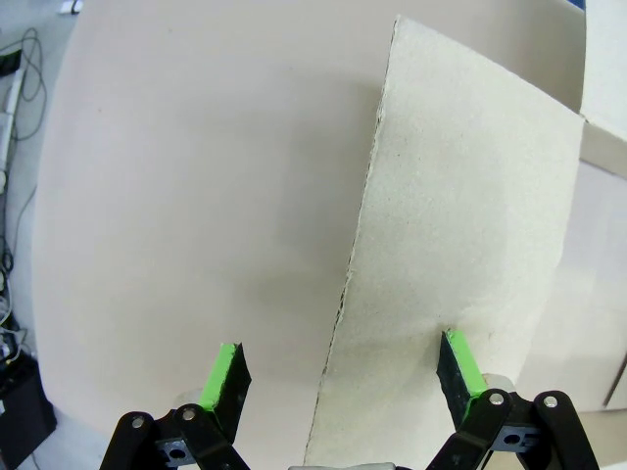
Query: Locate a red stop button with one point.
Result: red stop button not found
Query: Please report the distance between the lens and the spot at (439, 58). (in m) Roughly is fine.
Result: 0.12 meters
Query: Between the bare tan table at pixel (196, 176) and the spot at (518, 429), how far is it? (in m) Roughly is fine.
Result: 0.27 meters
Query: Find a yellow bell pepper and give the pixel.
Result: no yellow bell pepper visible
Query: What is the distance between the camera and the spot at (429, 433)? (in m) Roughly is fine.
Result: 0.15 meters
